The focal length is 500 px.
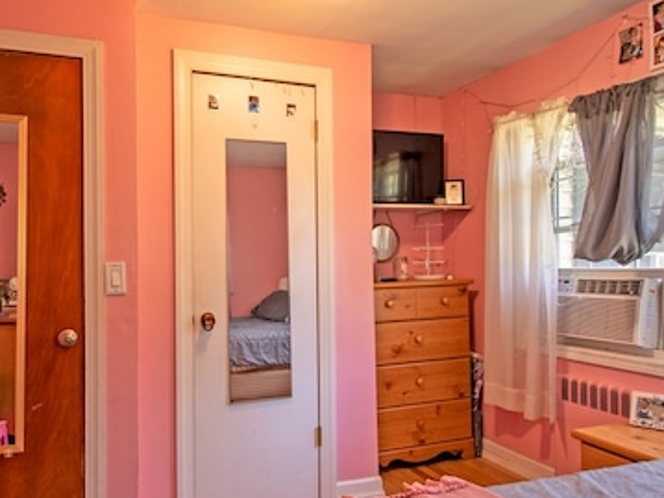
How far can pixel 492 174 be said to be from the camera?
3.16 meters

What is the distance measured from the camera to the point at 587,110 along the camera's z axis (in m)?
2.66

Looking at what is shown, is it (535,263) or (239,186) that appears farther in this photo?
(535,263)

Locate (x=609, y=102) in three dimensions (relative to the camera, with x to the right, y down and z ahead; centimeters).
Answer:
(127, -68, 257)

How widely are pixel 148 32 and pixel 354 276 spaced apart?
1.56 metres

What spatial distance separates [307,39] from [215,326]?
5.00 feet

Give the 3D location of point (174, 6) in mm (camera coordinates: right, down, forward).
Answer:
(-709, -1076, 2190)

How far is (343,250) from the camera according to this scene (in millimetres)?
2671

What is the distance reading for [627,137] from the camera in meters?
2.47

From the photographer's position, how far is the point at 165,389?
2.22 m

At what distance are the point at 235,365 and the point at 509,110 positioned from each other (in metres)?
2.19

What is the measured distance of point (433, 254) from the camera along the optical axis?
146 inches

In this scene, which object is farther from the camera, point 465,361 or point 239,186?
point 465,361

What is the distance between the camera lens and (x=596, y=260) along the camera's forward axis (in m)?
2.61

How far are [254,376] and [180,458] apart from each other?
0.50 m

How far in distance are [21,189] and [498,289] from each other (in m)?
2.56

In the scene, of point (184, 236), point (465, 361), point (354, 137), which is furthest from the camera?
point (465, 361)

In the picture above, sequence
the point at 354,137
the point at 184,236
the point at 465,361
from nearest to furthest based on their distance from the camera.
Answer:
the point at 184,236 → the point at 354,137 → the point at 465,361

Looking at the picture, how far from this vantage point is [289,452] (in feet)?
8.11

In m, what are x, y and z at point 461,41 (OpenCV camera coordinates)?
(0.65, -1.08, 2.78)

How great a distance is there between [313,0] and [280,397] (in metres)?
1.84

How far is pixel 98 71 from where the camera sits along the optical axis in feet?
6.40

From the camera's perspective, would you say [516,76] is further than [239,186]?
Yes
